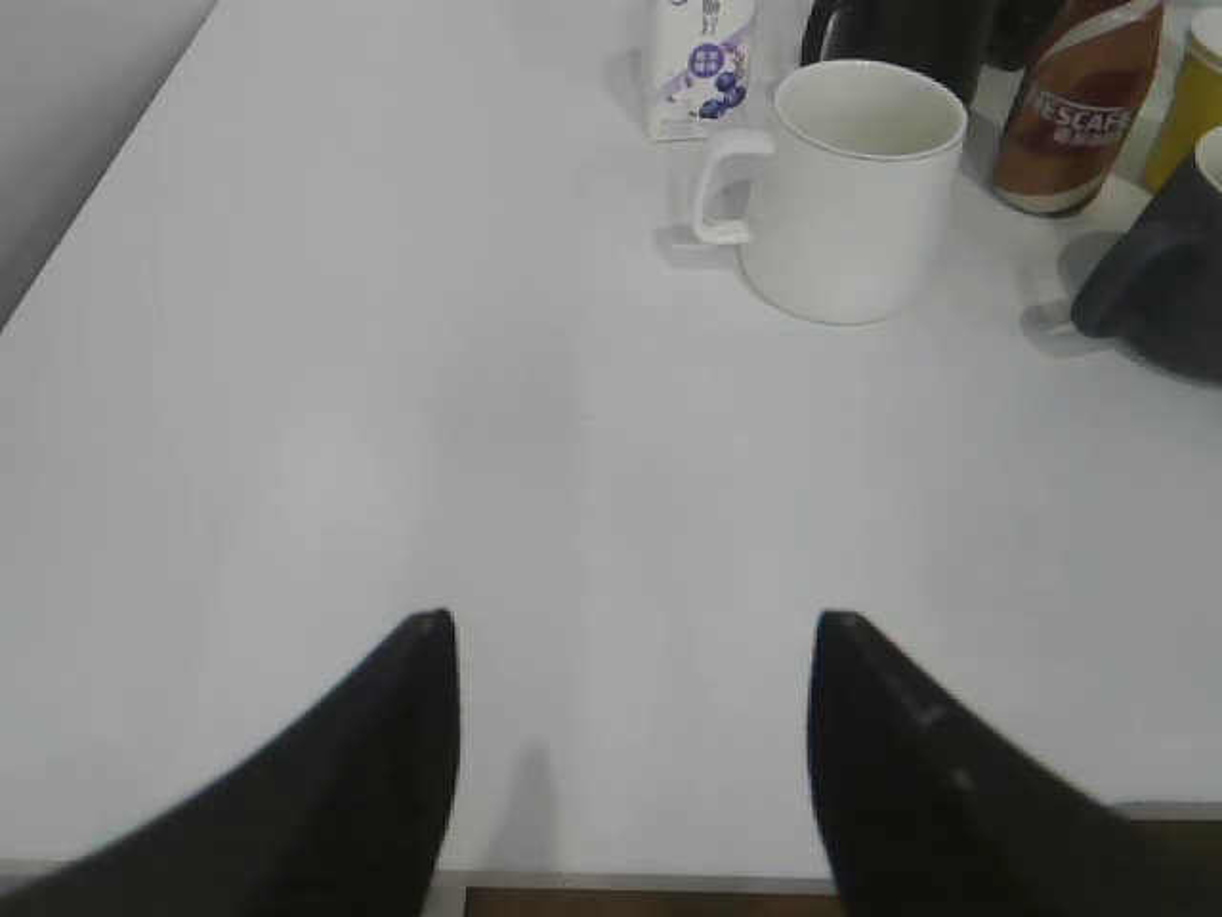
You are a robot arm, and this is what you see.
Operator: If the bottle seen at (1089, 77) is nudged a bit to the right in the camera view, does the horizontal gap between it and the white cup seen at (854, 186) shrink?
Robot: No
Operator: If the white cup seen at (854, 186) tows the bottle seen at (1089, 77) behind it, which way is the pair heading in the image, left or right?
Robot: Left
